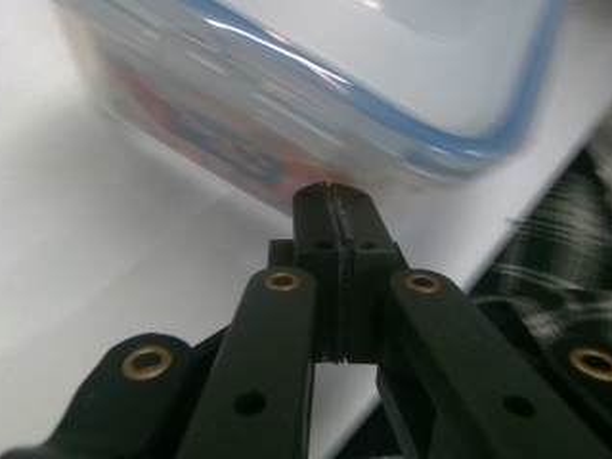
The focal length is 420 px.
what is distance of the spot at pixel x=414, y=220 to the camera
15.3 cm
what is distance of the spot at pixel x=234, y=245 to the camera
13.1 cm
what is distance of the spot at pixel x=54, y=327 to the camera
10.8 cm
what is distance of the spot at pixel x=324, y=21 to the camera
18.3 cm
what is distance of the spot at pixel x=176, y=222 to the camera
12.9 cm
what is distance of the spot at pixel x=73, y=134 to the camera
13.2 cm
